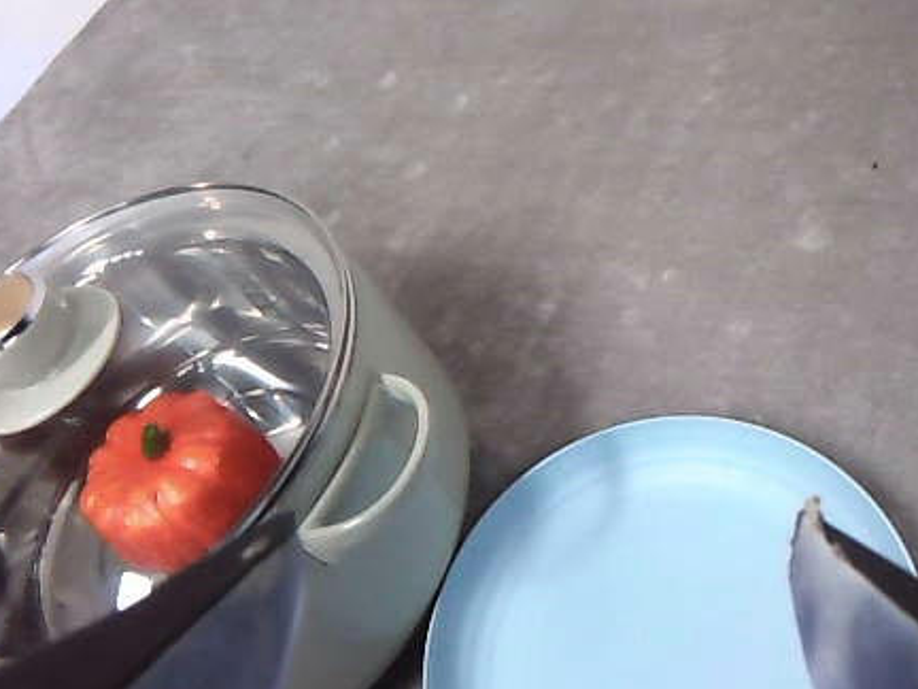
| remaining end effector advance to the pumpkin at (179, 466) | 24.1 cm |
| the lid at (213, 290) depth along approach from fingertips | 34.9 cm |
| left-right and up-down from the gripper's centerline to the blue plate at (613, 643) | 2.8 cm to the right / 18.6 cm down |
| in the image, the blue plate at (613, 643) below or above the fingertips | below |
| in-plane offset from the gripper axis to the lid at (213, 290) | 16.8 cm to the left / 7.4 cm down |
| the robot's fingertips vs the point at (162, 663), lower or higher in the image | higher |
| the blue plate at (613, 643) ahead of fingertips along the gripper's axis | 21.4 cm |
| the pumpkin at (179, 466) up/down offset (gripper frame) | 11.7 cm down |
